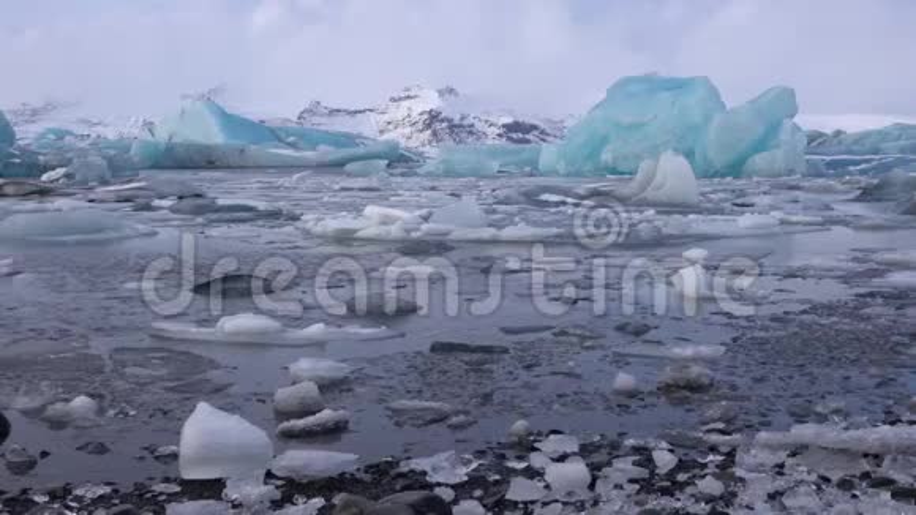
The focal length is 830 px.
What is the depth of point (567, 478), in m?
1.950
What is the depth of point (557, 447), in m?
2.186
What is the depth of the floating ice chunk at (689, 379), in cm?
271.1
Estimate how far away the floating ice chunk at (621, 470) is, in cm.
200.8
